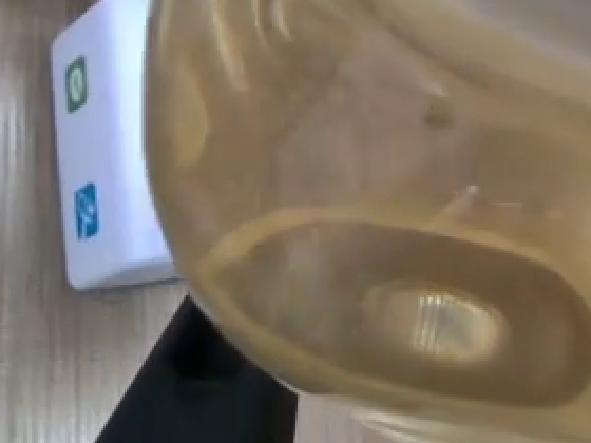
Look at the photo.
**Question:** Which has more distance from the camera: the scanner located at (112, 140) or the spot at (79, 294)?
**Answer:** spot at (79, 294)

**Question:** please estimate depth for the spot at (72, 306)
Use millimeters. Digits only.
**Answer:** 266

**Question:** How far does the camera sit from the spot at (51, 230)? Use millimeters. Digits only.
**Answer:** 268

